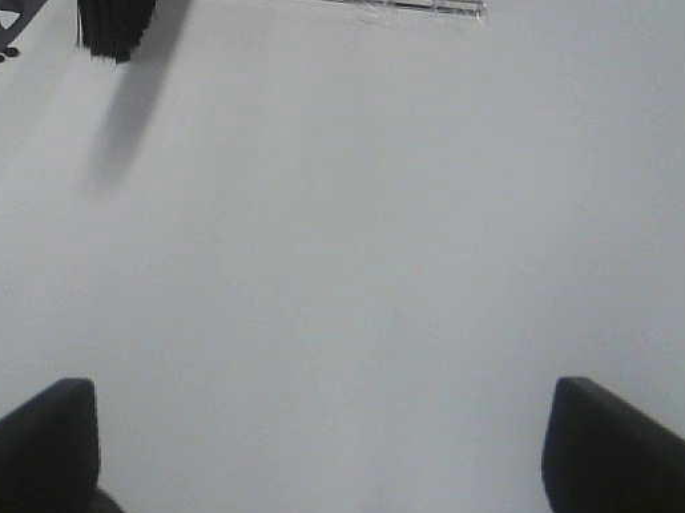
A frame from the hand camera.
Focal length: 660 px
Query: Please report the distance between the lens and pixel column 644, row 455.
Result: 0.091 meters
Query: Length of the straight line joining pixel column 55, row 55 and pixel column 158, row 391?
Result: 0.290 meters
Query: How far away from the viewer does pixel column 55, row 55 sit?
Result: 0.497 meters
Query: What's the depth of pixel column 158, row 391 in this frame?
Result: 0.354 meters
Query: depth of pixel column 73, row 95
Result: 0.474 meters
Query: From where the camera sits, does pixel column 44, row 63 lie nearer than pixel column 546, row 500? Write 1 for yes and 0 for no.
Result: 0
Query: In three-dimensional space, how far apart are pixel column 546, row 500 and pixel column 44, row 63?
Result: 0.444 meters
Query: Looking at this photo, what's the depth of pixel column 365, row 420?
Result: 0.351 meters
